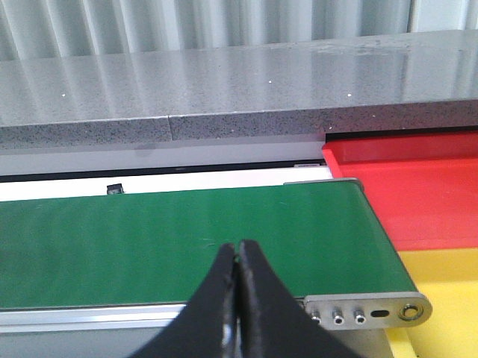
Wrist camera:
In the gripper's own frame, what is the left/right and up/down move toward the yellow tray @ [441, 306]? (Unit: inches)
It's 6.5 inches right and 5.7 inches down.
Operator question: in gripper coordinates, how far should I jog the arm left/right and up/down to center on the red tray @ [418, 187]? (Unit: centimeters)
Move 22.8 centimeters right and 11.7 centimeters down.
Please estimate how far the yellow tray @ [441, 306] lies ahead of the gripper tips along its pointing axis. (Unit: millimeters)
153 millimeters.
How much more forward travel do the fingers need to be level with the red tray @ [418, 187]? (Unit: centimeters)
34.1 centimeters in the pointing direction.
